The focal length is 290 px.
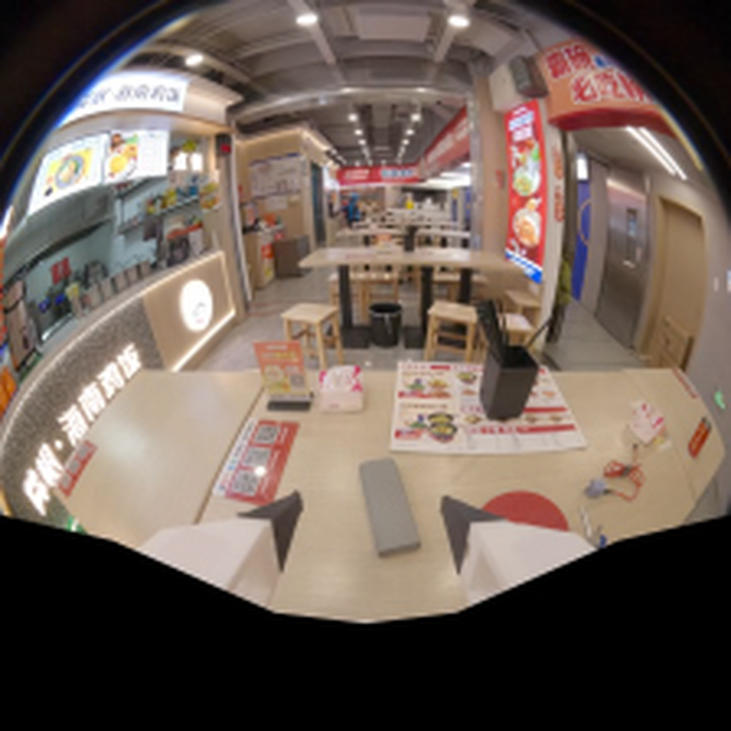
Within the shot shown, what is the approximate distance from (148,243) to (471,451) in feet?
9.09

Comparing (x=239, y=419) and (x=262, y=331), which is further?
(x=262, y=331)

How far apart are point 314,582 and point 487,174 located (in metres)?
3.06

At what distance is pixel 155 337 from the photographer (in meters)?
1.65

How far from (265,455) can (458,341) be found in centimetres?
192.9

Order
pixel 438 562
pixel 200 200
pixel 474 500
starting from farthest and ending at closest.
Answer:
pixel 200 200, pixel 474 500, pixel 438 562

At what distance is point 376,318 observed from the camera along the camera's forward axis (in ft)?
7.06

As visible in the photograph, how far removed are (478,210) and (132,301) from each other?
309.3cm

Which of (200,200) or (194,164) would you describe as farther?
(200,200)

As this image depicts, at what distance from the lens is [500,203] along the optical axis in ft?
7.29

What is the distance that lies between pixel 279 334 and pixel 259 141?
398.2 cm

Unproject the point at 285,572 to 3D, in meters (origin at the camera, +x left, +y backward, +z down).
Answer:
(0.109, -0.301, 0.279)

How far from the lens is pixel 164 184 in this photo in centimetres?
162.7

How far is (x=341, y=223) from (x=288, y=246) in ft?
10.96

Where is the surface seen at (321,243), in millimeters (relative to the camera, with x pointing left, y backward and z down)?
(954, -5701, -2686)

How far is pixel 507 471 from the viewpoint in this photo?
1.395ft

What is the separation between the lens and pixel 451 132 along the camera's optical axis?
11.150 ft

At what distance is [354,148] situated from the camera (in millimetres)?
6099

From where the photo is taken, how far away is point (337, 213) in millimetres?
6725

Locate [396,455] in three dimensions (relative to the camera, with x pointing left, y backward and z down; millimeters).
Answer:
(-54, -480, 153)

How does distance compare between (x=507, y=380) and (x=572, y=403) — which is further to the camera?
(x=572, y=403)

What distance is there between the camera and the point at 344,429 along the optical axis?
54.2 cm

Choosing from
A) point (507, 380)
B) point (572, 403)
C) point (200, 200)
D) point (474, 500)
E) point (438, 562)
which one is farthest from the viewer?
point (200, 200)
